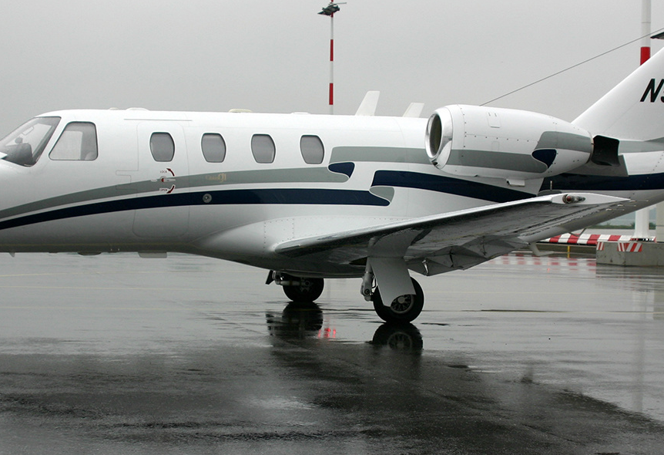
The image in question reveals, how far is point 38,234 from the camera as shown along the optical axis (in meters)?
13.2

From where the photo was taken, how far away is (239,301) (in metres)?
16.6

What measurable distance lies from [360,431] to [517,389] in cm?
232

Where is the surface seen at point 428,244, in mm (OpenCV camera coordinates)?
(1334, 229, 12616)

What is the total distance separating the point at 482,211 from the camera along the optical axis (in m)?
11.3

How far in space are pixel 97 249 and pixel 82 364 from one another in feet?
15.5

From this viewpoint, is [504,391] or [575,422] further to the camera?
[504,391]

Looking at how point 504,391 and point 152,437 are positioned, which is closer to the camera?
point 152,437

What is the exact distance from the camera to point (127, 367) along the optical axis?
911 cm

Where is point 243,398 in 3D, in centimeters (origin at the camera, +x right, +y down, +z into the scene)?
(-74, 142, 762)

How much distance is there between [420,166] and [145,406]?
7.86 meters

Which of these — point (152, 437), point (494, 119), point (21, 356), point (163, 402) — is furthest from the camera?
point (494, 119)

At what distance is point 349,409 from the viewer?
7.24m

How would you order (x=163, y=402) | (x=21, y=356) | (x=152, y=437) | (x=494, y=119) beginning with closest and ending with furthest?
(x=152, y=437) → (x=163, y=402) → (x=21, y=356) → (x=494, y=119)

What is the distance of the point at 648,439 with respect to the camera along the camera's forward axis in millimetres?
6297

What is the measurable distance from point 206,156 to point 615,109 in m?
6.62

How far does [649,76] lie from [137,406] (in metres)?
10.8

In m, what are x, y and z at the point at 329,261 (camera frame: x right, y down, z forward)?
(-0.04, 0.50, 13.74)

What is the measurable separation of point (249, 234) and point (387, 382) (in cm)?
545

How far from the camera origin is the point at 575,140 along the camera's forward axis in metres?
14.0

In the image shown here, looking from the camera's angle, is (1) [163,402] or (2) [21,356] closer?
(1) [163,402]

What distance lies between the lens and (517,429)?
6.63 m

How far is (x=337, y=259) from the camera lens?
537 inches
